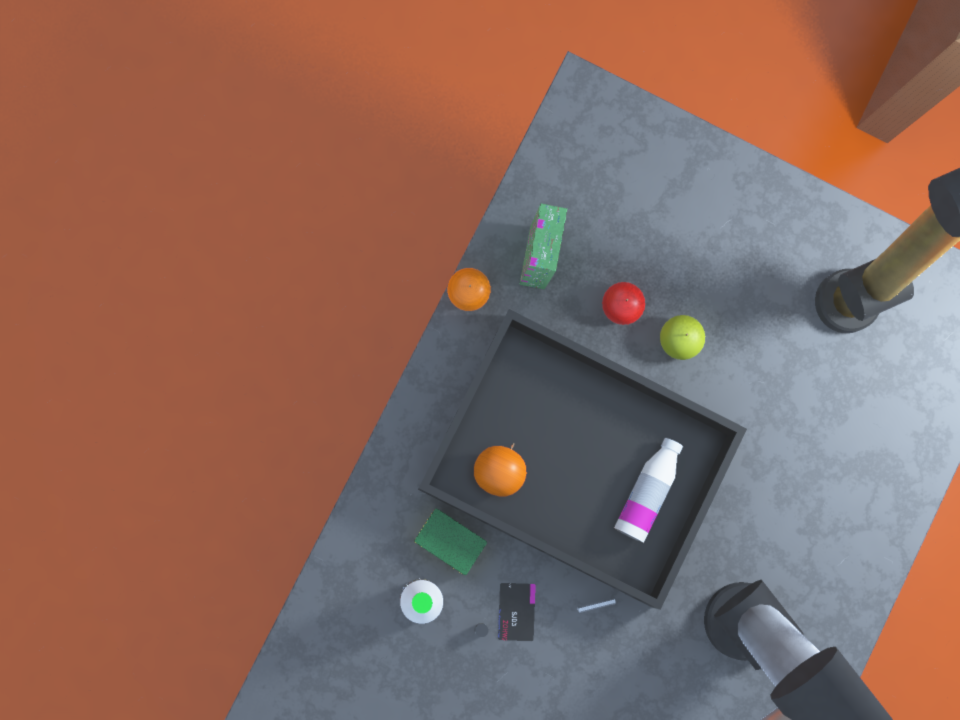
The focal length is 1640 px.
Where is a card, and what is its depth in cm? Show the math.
Pixel: (516, 612)
Edges: (515, 640), (517, 583)
Size in pixels = √((517 - 515)² + (640 - 583)²) = 57 px
Actual size ≈ 8.6 cm
Distance from the camera = focal length · actual size / size in pixels = 1640 · 8.6 / 57 = 247.4 cm
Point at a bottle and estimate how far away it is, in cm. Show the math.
Pixel: (421, 601)
Edges: (421, 579), (421, 622)
Size in pixels = 622 - 579 = 43 px
Actual size ≈ 6.2 cm
Distance from the camera = focal length · actual size / size in pixels = 1640 · 6.2 / 43 = 236.5 cm
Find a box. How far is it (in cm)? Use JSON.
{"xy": [543, 246], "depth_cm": 237.0}
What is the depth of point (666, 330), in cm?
249.8
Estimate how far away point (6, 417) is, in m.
3.154
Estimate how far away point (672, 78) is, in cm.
329.6
